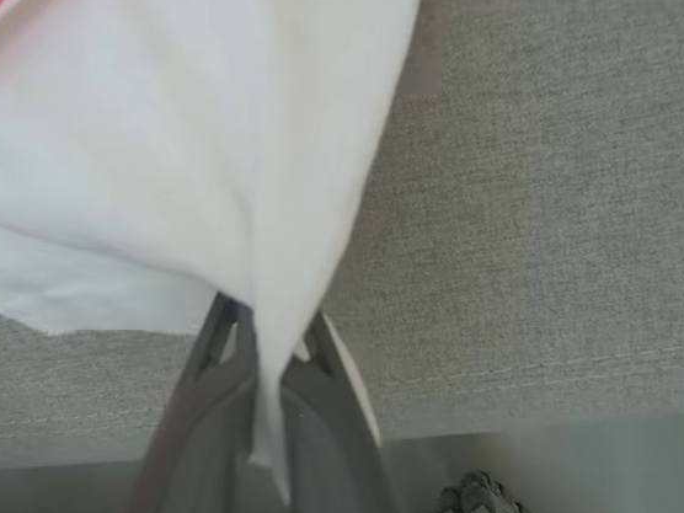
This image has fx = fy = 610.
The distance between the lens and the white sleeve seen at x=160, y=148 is 0.113 meters.
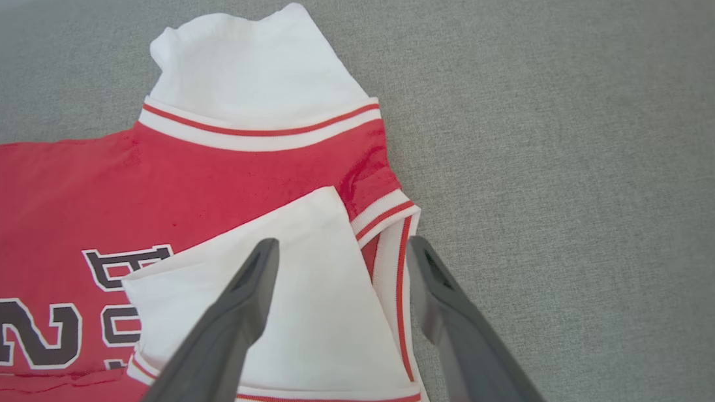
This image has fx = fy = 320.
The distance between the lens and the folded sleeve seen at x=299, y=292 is 0.166 meters.
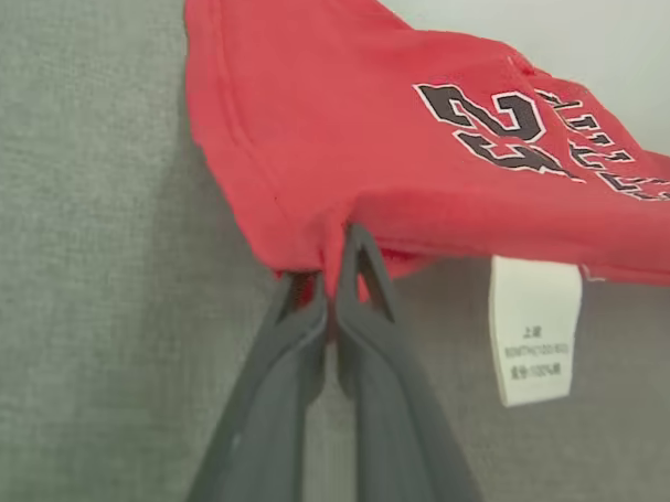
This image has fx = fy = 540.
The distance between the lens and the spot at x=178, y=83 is 0.216 meters.
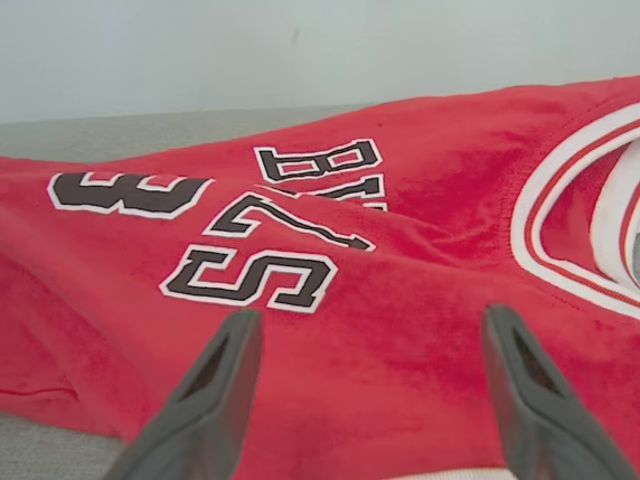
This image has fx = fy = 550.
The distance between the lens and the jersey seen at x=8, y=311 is 0.222 meters.
